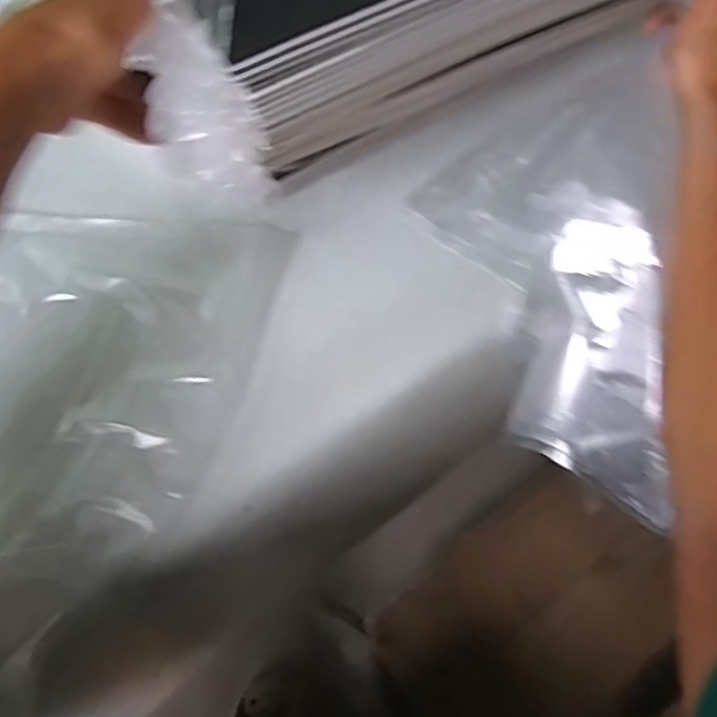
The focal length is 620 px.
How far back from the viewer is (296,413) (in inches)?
12.15

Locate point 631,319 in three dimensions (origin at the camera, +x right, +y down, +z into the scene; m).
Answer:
(0.136, -0.020, 0.297)

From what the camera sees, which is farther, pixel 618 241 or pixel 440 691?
pixel 440 691

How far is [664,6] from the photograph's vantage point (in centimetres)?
32.4

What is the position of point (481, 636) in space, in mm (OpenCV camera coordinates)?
(163, 350, 845)

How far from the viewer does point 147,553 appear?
28.2cm

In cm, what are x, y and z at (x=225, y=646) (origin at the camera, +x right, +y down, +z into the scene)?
(-18.4, 40.4, 99.0)

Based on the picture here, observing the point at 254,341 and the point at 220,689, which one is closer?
the point at 254,341

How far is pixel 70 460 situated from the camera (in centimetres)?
30.5

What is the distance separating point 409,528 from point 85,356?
856mm

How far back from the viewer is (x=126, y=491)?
291 mm

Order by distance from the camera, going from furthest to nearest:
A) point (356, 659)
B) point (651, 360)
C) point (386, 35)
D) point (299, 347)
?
1. point (356, 659)
2. point (299, 347)
3. point (651, 360)
4. point (386, 35)

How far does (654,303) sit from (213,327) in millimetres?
223

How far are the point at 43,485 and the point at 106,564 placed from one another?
0.177 ft

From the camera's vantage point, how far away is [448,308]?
0.32m

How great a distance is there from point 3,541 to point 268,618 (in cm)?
78.1

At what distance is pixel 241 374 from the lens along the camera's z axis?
1.053ft

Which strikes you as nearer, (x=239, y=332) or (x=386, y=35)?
(x=386, y=35)

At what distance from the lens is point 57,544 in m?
0.28

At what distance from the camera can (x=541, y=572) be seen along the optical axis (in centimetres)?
94.3

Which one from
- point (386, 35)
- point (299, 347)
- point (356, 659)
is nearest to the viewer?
point (386, 35)

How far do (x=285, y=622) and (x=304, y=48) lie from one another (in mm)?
922

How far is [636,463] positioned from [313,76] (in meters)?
0.24
